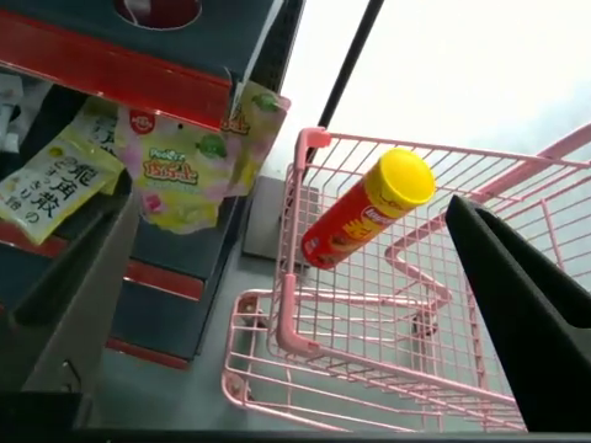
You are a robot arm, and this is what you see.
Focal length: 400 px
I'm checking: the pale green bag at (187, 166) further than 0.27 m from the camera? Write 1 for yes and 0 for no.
1
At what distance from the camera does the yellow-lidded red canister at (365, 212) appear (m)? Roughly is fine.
The yellow-lidded red canister at (365, 212) is at a depth of 0.47 m.
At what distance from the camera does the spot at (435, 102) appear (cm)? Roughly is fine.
The distance from the camera to the spot at (435, 102) is 182 cm.
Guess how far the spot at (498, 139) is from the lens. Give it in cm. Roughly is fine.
The spot at (498, 139) is at a depth of 181 cm.
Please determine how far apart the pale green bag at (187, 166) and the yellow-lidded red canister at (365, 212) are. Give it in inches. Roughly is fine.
Going straight from the pale green bag at (187, 166) to the yellow-lidded red canister at (365, 212) covers 10 in.
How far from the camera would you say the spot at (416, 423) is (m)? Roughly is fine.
In this image, the depth of the spot at (416, 423) is roughly 1.15 m.
